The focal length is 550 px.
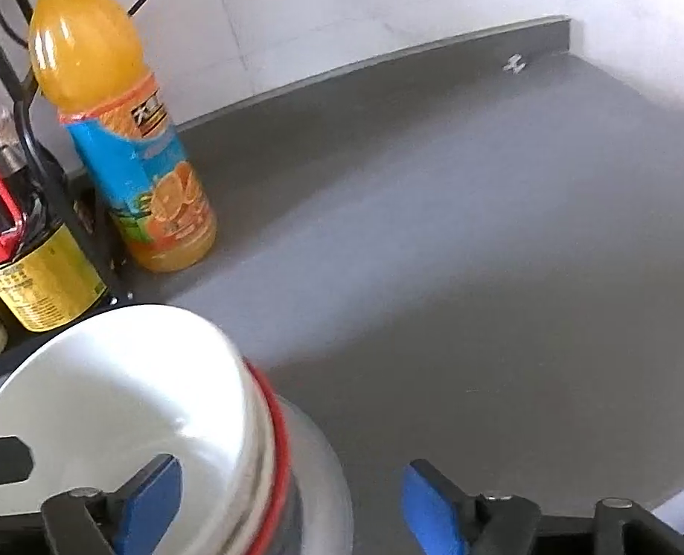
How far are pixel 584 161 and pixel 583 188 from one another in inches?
1.60

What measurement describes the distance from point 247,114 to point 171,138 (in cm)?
17.0

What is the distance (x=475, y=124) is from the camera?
0.518 meters

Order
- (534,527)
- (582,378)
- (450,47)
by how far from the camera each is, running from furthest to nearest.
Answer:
1. (450,47)
2. (582,378)
3. (534,527)

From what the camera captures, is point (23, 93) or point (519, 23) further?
point (519, 23)

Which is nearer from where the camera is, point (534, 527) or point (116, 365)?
point (534, 527)

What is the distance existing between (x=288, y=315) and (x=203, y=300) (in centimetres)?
7.5

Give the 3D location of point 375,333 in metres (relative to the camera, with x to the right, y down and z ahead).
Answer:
(0.022, 0.037, 0.364)

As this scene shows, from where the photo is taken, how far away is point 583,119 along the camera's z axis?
1.642ft

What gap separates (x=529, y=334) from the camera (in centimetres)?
34.0

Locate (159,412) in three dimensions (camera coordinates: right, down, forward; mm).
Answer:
(-83, 61, 239)

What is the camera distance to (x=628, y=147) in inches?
18.11

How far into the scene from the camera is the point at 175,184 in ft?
1.334

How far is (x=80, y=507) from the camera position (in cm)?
7.9

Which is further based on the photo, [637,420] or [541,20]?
[541,20]

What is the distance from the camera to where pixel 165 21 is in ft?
1.542

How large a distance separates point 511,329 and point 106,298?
12.00 inches

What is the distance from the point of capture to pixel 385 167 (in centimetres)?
49.3

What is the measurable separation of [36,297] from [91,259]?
5.5 cm

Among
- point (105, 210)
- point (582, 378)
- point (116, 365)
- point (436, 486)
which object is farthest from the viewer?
point (105, 210)

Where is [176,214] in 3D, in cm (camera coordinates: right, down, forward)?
(-12.8, -5.1, 41.8)

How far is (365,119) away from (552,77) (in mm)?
223

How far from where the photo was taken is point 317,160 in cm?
51.9
